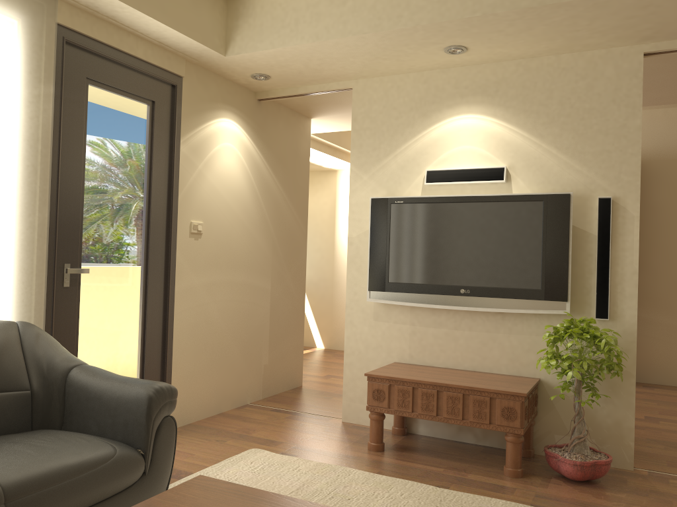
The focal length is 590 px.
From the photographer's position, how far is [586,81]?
147 inches

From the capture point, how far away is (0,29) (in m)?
2.91

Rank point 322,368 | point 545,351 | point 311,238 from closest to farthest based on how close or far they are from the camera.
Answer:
point 545,351 < point 322,368 < point 311,238

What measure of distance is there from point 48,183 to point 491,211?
2.67 metres

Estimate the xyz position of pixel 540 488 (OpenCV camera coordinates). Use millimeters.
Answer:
(1107, 1288, 3214)

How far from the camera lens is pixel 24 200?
305 centimetres

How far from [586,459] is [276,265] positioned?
2.94 meters

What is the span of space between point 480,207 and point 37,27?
2801 millimetres

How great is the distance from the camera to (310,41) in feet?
12.3

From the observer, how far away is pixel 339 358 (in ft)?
24.1

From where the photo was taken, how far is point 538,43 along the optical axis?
3.64 m

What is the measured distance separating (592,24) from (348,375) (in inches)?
111

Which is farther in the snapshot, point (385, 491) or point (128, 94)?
point (128, 94)

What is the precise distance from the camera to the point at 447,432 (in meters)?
4.06

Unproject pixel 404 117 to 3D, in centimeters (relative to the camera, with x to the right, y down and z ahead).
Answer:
(48, -100, 428)

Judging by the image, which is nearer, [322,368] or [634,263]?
[634,263]

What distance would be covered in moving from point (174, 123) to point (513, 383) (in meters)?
2.82

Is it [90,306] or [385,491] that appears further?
[90,306]

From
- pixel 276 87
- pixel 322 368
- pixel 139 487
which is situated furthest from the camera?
pixel 322 368

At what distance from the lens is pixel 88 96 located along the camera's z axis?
3.47 metres

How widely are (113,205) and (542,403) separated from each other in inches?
118

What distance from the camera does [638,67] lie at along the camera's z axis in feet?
11.8

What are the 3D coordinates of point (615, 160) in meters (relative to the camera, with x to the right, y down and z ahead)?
(1.72, -0.58, 3.63)
